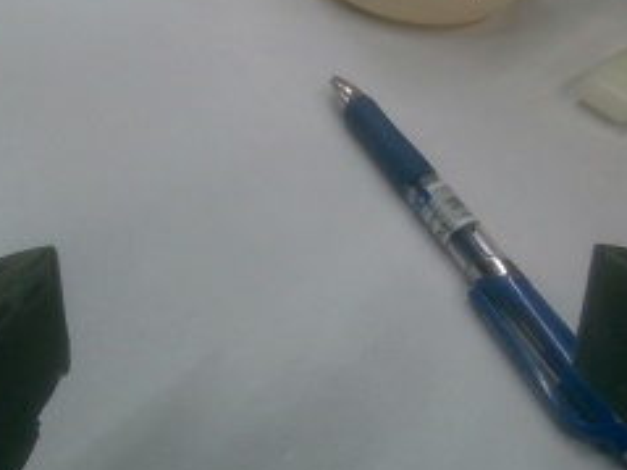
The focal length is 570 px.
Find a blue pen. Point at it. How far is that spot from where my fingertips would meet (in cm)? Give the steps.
Where the fingertips would meet: at (313, 271), depth ≈ 11.4 cm
Blue pen: at (520, 319), depth ≈ 14.2 cm
Ahead = object depth − fingertip depth = 14.2 − 11.4 = 2.8 cm
Right of the fingertips ≈ 5.4 cm
Down from the fingertips ≈ 1.4 cm
Total distance = √(ahead² + right² + down²) = √(2.8² + 5.4² + 1.4²) = 6.2 cm
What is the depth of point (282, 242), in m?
0.16
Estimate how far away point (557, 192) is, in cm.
18.2
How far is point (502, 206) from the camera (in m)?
0.18
